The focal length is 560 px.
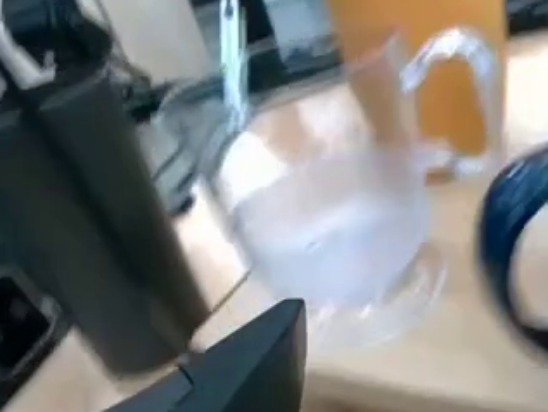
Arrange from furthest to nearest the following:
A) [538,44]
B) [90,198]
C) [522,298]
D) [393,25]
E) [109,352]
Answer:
[538,44], [109,352], [90,198], [393,25], [522,298]

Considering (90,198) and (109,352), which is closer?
(90,198)

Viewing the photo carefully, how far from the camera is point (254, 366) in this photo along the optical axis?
7.5 centimetres

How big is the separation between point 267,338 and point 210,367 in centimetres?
1.2

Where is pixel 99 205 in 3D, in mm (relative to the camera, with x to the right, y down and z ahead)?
(-69, 0, 242)

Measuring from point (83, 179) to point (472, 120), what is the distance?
0.162m

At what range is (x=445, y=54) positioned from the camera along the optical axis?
0.152m

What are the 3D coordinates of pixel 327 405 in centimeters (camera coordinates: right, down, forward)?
(2.1, 7.6, 21.0)

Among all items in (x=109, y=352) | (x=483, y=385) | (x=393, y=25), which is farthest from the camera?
(x=109, y=352)

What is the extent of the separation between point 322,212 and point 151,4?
13.962 feet

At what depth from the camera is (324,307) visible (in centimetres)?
18.8

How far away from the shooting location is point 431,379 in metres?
0.158

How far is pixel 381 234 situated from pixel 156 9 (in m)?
4.296

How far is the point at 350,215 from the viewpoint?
16.7 cm

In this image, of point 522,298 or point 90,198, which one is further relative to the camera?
point 90,198

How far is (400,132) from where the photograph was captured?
162mm

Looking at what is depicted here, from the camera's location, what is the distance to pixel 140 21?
399.2 cm

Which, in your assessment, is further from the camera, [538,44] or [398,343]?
[538,44]

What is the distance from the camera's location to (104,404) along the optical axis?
0.273 m

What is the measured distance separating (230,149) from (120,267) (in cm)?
11.6

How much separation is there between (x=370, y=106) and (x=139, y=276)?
5.88 inches

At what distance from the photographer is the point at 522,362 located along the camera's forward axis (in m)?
0.151

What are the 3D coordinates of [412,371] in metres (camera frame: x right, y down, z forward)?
(0.042, 0.050, 0.163)
